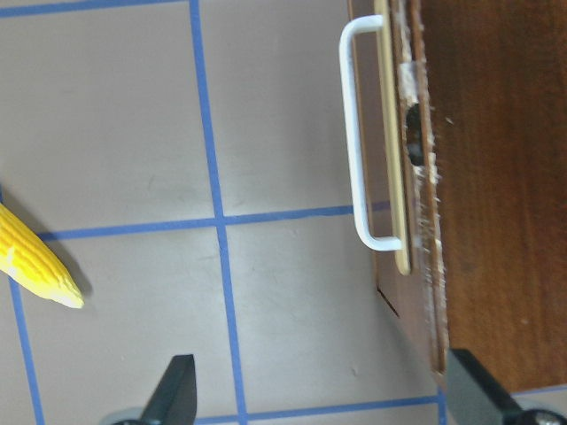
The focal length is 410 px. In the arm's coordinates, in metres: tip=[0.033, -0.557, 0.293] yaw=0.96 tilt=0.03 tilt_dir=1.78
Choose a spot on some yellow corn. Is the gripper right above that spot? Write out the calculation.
Yellow corn: at (32, 261)
Going straight down, the gripper lands at: (292, 241)
Gap right in the image ≈ -0.272 m
Gap up in the image ≈ -0.010 m
Image right, in the arm's axes = (cos(yaw), sin(yaw)) = (cos(0.96), sin(0.96)) = (0.574, 0.819)
Image up, in the arm's axes = (-sin(yaw), cos(yaw)) = (-0.819, 0.574)
Move = gap right · image right + gap up · image up = -0.272 · (0.574, 0.819) + (-0.010) · (-0.819, 0.574) = (-0.148, -0.229) m
Goal = tip + move = (0.033, -0.557) + (-0.148, -0.229) = (-0.115, -0.786) m
Length of the move = √((-0.148)² + (-0.229)²) = 0.273 m
Lined up (within 0.02 m)? 0.273 ≥ 0.02, so no
